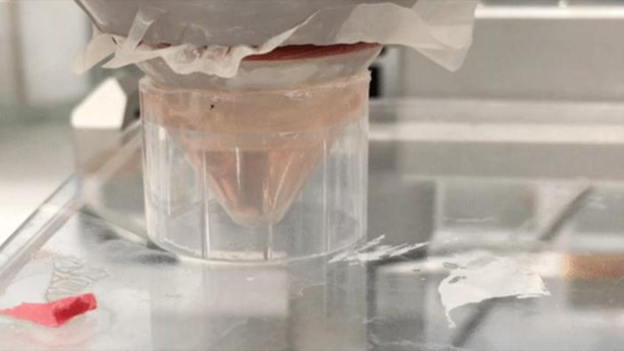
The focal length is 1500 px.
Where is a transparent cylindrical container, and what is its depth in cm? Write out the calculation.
Pixel: (255, 168)
Edge pixels: (144, 174), (366, 162)
Size in pixels = √((366 - 144)² + (174 - 162)²) = 222 px
True size ≈ 2.9 cm
Distance from the camera = focal length × true size / size in pixels = 1500 × 2.9 / 222 = 19.6 cm
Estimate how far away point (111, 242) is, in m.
0.206
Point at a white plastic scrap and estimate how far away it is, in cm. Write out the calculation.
Pixel: (487, 281)
Edge pixels: (439, 287), (539, 275)
Size in pixels = √((539 - 439)² + (287 - 275)²) = 101 px
True size ≈ 1.3 cm
Distance from the camera = focal length × true size / size in pixels = 1500 × 1.3 / 101 = 19.3 cm
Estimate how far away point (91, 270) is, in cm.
19.7
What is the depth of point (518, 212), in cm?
21.5
